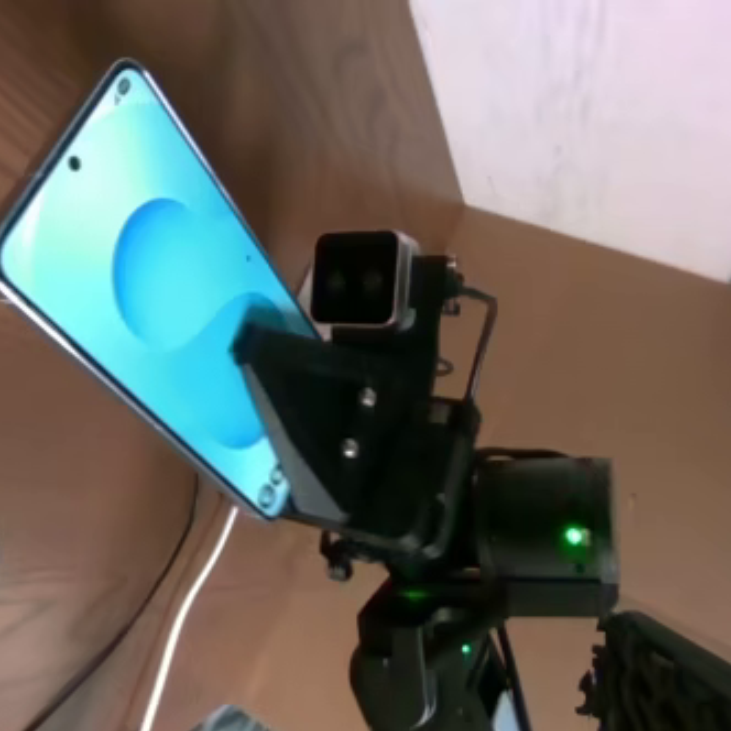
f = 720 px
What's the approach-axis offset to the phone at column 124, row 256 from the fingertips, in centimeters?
Still 10.4 cm.
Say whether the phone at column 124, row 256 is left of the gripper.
Yes
